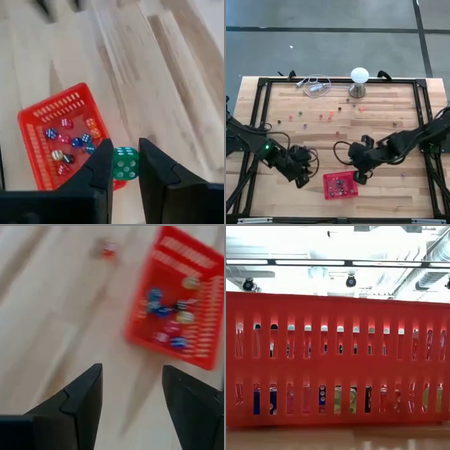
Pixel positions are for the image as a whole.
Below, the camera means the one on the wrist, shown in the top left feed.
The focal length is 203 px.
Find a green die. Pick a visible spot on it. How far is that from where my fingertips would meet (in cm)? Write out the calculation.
Where the fingertips would meet: pixel (123, 146), depth: about 10.9 cm
Green die: pixel (124, 163), depth: about 9.7 cm
Forward = object depth - fingertip depth = 9.7 - 10.9 = -1.2 cm
Right of the fingertips: about -0.1 cm
Down from the fingertips: about 0.6 cm
Distance = sqrt(forward^2 + right^2 + down^2) = sqrt((-1.2)^2 + (-0.1)^2 + 0.6^2) = 1.3 cm
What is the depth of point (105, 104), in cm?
34.1
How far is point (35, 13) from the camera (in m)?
0.41
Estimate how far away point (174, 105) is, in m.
0.32
